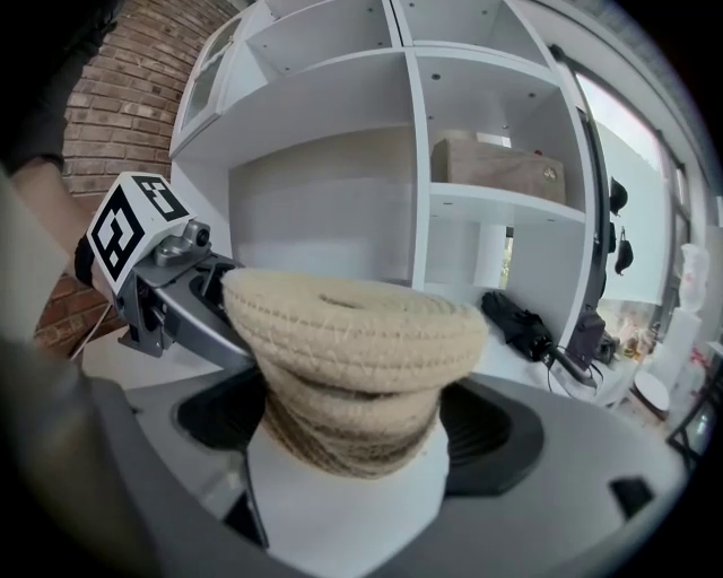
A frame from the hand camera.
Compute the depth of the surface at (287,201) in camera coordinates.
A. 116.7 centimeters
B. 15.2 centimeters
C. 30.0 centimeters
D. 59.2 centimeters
D
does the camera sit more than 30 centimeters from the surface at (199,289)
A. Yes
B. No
B
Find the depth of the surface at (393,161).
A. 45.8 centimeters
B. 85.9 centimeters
A
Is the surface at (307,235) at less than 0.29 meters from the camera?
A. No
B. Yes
A
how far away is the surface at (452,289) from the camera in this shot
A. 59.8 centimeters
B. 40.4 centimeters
B
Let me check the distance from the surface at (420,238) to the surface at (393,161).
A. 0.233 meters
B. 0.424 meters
B
